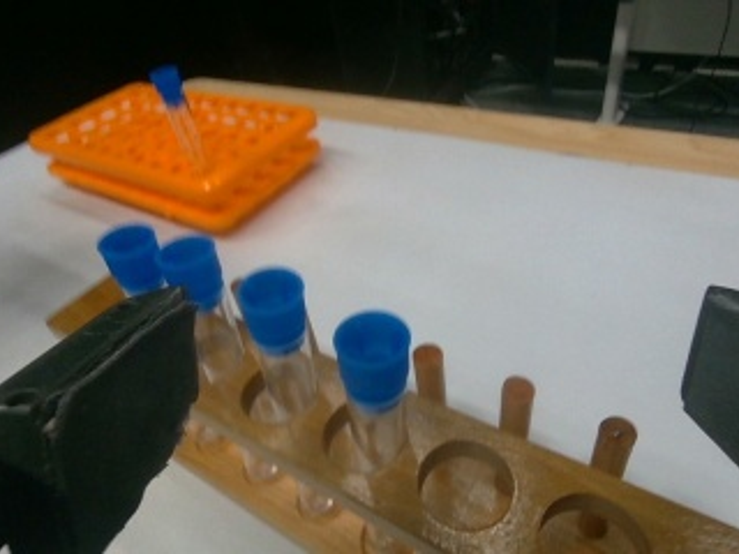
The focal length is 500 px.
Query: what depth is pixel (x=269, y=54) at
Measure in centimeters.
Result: 170.2
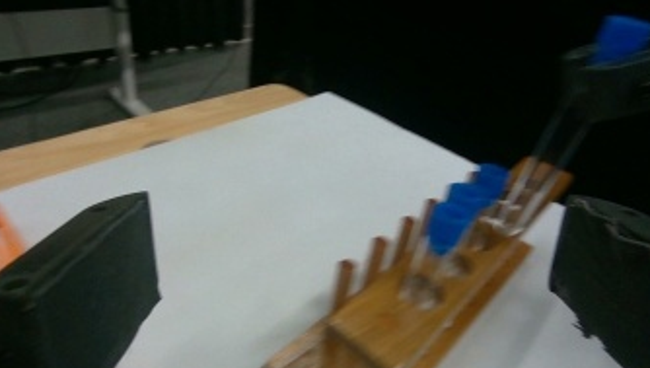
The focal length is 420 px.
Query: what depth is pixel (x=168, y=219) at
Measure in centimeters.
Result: 33.6
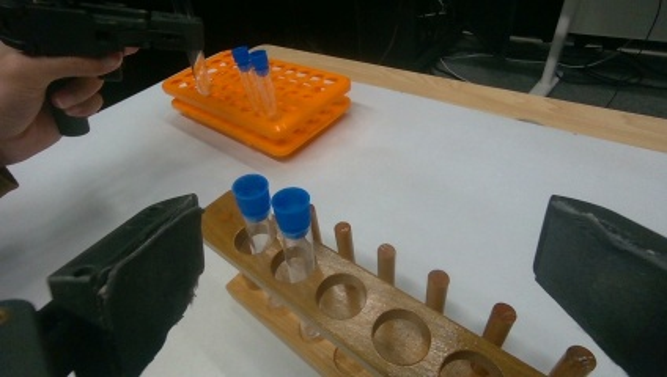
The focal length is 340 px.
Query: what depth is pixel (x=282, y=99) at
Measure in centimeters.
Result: 38.2
